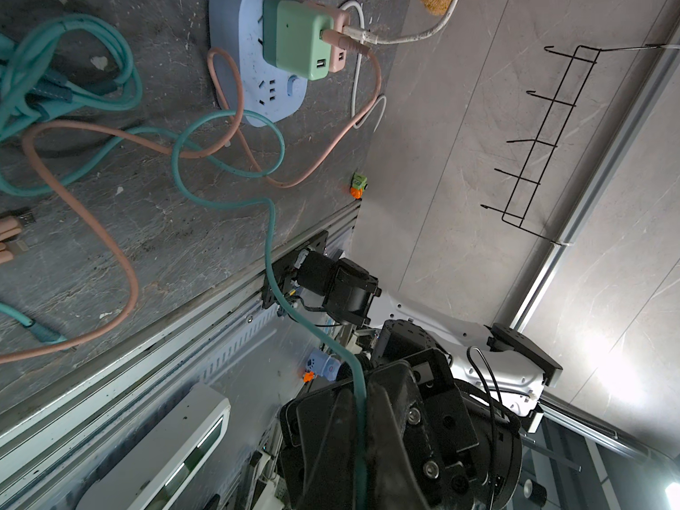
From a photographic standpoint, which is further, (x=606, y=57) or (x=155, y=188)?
(x=606, y=57)

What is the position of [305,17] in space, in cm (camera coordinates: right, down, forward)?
(-2.3, -15.1, 19.8)

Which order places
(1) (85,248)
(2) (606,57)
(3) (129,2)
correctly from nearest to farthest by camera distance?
(3) (129,2) → (1) (85,248) → (2) (606,57)

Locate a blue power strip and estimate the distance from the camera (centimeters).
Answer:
(259, 92), 24.3 centimeters

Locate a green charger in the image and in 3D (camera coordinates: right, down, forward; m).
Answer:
(293, 38), at (-0.033, -0.144, 0.209)

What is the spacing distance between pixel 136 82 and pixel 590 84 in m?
0.729

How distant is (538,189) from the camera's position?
618mm

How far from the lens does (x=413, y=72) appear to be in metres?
0.652

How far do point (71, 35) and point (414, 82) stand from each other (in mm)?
648

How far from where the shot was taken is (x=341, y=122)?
0.489 metres

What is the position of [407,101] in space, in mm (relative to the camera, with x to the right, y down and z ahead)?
(160, -338, 676)

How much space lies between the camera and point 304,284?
1.699 feet

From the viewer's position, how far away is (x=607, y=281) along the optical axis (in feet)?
2.023

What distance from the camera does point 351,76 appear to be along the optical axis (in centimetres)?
45.7

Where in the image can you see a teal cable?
(268, 242)

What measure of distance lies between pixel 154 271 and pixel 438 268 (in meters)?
0.657

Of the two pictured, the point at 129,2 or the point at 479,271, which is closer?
the point at 129,2

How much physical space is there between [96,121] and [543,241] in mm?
763

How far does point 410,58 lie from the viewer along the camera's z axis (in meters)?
0.645

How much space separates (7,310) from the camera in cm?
17.6
